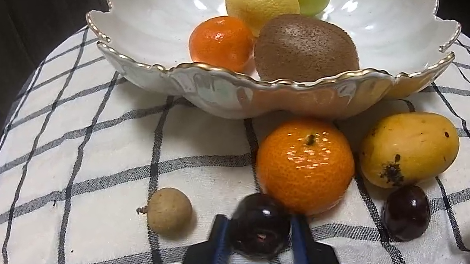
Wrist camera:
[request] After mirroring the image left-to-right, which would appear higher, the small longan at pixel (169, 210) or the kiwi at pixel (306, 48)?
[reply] The kiwi
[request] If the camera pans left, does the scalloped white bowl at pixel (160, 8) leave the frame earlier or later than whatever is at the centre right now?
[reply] Later
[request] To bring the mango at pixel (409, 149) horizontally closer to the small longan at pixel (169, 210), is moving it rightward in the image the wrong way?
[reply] Yes
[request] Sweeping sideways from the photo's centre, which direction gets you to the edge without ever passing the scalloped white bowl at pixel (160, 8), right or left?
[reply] Right
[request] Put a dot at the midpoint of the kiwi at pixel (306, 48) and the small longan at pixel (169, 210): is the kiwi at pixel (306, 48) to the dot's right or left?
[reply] Right
